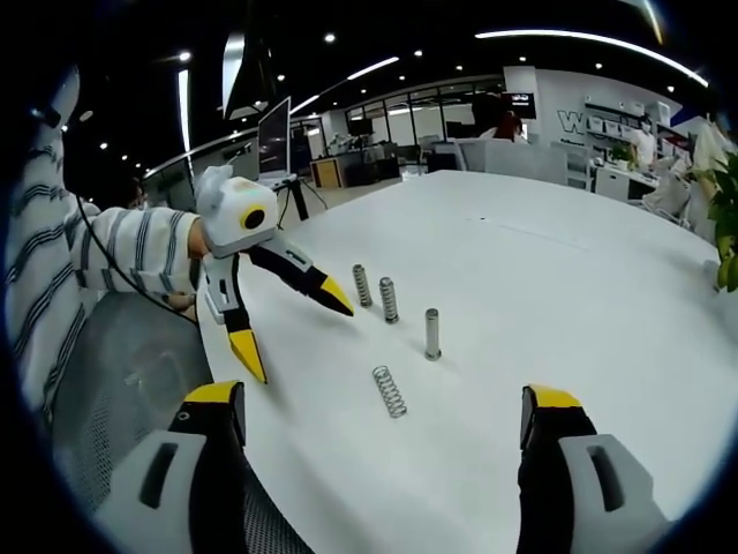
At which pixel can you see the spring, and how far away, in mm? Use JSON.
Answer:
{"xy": [389, 390], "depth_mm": 212}

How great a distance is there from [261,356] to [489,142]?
52.63 inches

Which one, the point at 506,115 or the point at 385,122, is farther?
the point at 385,122

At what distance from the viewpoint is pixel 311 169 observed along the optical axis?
4970 millimetres

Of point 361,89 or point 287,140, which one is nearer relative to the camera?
point 287,140

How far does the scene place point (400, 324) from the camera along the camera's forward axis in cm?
28.6

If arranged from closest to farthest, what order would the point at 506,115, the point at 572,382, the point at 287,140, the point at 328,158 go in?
the point at 572,382
the point at 287,140
the point at 506,115
the point at 328,158

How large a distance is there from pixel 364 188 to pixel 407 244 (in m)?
4.338

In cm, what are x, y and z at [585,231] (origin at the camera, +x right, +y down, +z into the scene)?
(47.6, -11.6, 40.6)

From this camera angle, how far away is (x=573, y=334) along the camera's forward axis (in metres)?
0.212

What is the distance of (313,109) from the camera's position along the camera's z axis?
5.191 metres

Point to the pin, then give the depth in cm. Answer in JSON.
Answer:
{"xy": [432, 332], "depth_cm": 21.6}

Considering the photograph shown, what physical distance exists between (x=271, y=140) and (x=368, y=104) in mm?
6131

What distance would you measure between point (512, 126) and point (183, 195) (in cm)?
647.0

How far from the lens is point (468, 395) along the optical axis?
0.631 feet

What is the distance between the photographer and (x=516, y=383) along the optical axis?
0.189 metres

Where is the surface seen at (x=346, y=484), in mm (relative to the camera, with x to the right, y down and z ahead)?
(-25, 157, 141)

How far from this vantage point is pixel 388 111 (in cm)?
514.9

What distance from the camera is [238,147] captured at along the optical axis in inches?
184.39
